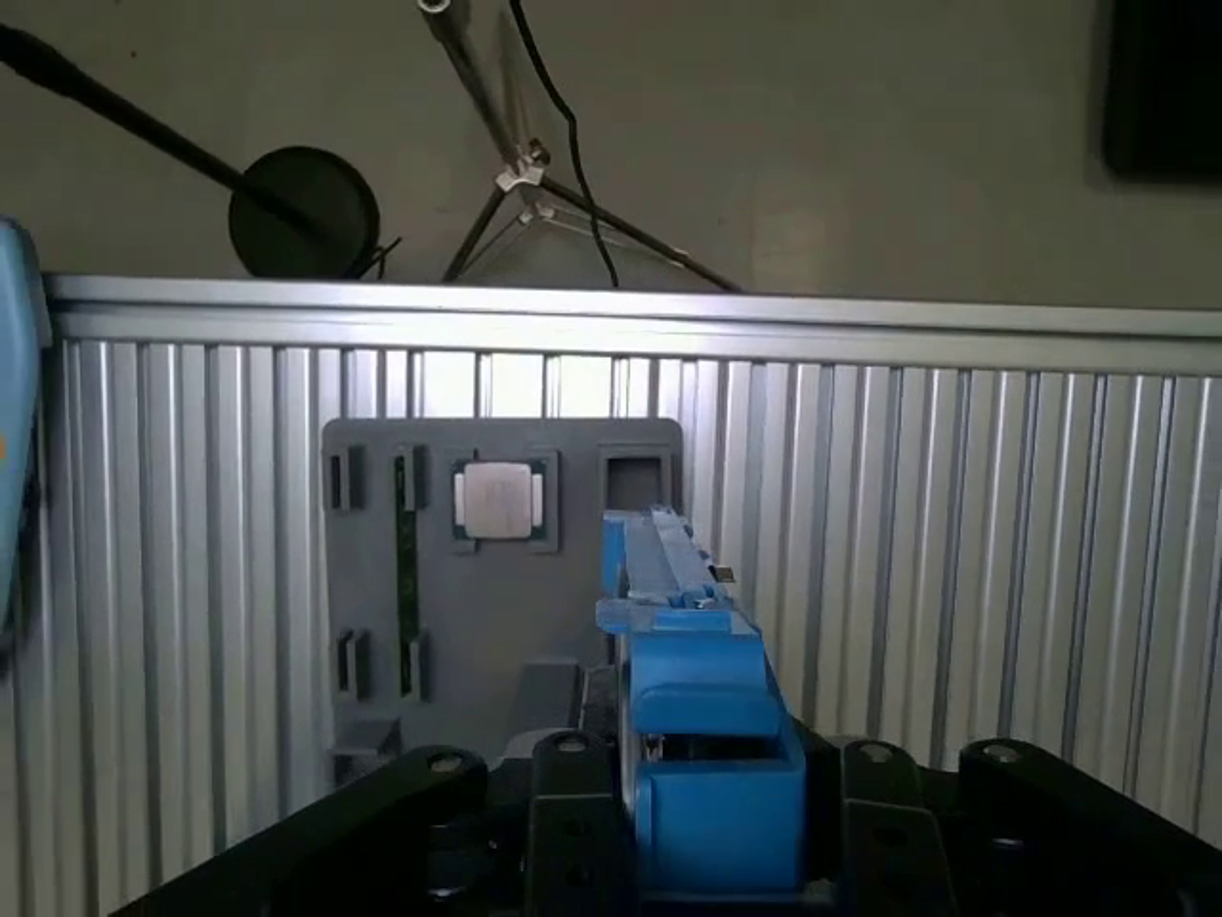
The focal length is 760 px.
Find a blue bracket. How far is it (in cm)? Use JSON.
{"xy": [718, 816], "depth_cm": 10.1}
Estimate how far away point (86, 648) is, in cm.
45.2
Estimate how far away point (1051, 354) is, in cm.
43.8
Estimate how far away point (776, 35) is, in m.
1.207
